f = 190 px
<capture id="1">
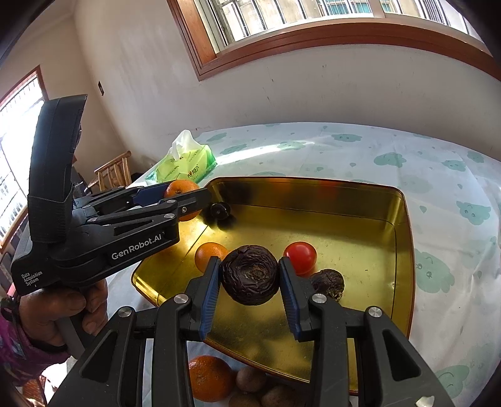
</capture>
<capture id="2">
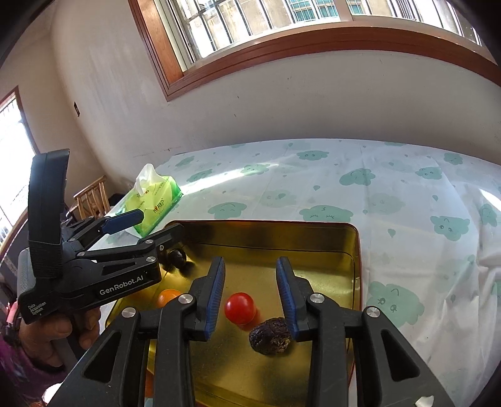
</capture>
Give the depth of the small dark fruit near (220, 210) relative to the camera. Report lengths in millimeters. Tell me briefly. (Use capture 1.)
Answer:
255 mm or so.
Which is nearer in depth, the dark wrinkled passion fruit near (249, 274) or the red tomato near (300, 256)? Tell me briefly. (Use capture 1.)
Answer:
The dark wrinkled passion fruit, I think.
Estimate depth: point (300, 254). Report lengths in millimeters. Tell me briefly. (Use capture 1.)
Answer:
The camera is 161 mm from point (300, 254).
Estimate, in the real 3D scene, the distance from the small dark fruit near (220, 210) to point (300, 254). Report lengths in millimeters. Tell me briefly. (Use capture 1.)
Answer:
Straight line: 132 mm.
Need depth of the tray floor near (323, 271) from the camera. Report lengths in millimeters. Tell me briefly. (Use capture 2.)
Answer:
Roughly 185 mm.
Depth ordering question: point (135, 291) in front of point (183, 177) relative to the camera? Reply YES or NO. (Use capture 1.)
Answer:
YES
